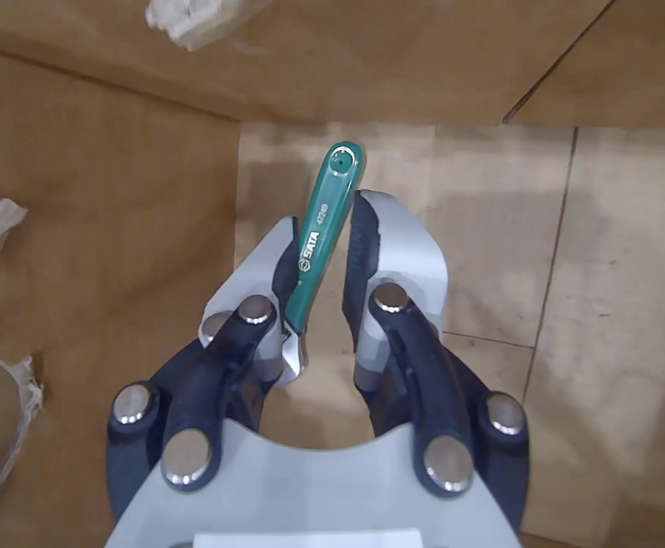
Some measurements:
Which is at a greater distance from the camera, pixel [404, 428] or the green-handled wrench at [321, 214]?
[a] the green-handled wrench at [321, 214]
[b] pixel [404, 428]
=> a
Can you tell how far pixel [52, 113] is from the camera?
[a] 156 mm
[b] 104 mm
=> b
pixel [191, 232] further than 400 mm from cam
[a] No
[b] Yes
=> a
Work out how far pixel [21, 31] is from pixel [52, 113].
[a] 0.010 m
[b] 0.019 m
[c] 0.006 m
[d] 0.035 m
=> d
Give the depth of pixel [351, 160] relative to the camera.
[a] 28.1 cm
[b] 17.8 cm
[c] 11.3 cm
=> b
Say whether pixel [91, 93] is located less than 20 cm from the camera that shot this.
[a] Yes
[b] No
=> a
